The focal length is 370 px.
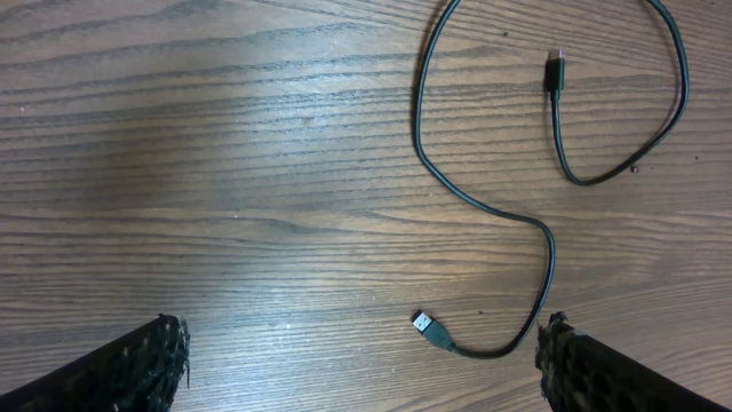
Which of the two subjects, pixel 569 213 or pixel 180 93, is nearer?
pixel 180 93

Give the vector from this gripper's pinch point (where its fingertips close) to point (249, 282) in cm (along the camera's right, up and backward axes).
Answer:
(-7.7, -1.6, -14.9)

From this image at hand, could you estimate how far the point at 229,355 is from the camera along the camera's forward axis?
0.252 meters

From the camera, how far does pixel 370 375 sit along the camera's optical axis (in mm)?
293

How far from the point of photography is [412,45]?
0.241 m

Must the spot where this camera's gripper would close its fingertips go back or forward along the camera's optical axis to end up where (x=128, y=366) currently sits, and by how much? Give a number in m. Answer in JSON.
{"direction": "back", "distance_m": 0.020}

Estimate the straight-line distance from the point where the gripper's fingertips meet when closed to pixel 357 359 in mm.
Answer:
208

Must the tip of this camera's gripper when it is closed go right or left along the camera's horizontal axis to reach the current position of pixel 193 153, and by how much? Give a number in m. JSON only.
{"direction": "left", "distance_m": 0.101}

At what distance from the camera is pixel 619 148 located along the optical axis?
31.9 centimetres

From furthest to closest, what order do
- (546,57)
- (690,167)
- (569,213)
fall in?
1. (690,167)
2. (569,213)
3. (546,57)

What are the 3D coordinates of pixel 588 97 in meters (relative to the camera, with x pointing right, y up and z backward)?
(0.177, 0.087, -0.296)

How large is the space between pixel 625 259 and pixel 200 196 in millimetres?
376

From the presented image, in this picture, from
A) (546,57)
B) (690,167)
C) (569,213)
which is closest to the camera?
(546,57)

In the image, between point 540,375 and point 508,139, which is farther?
point 540,375

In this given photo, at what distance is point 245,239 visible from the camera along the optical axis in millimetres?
237

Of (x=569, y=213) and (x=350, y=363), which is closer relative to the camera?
(x=350, y=363)

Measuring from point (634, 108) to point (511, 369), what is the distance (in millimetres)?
254

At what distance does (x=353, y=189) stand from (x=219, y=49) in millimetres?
116

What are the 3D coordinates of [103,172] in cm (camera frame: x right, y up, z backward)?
(-14.7, 1.9, -20.4)

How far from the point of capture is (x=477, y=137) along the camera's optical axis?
0.895ft

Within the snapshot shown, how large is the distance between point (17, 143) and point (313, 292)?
7.26 inches

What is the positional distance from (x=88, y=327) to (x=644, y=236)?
45.7 centimetres

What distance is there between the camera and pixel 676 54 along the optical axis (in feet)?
1.030

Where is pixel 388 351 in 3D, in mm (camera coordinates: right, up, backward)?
(16, -115, -293)

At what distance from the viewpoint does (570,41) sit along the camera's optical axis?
0.278 meters

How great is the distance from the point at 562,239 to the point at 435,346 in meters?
0.144

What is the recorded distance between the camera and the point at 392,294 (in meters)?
0.282
